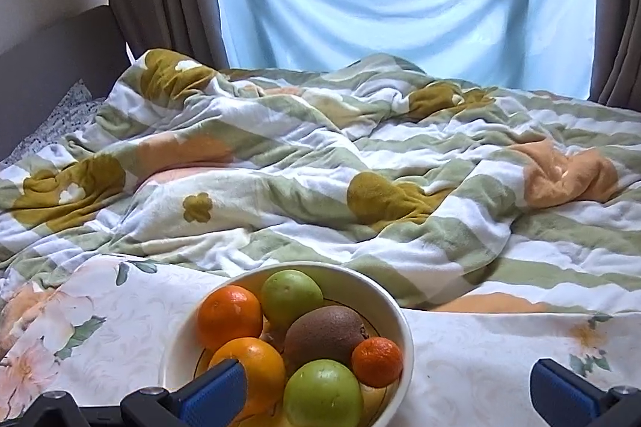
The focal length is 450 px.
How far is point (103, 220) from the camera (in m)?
0.859
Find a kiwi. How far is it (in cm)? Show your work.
Pixel: (330, 331)
Endpoints: (285, 338), (368, 335)
Size in pixels = √((368 - 285)² + (338 - 335)²) = 83 px
Actual size ≈ 6.1 cm
Distance = focal length · actual size / size in pixels = 450 · 6.1 / 83 = 33.1 cm
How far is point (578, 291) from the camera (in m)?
0.572
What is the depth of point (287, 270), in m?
0.381
